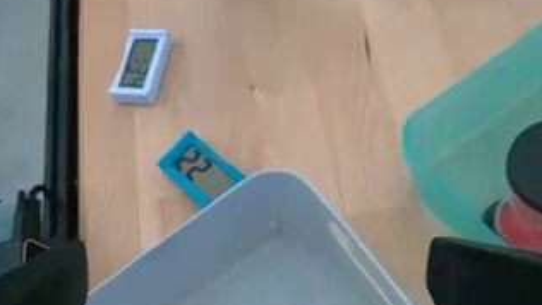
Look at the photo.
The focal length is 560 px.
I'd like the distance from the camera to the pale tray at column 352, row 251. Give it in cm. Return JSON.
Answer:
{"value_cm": 30.1}
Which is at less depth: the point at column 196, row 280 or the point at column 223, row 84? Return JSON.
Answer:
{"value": "point at column 196, row 280"}
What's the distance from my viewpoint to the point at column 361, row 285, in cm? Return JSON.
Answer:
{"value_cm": 32.7}
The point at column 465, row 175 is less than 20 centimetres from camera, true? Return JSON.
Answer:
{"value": false}
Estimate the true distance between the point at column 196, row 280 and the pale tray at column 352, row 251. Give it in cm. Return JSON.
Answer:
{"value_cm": 10.7}
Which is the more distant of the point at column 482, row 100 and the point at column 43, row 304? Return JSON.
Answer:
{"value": "point at column 482, row 100"}
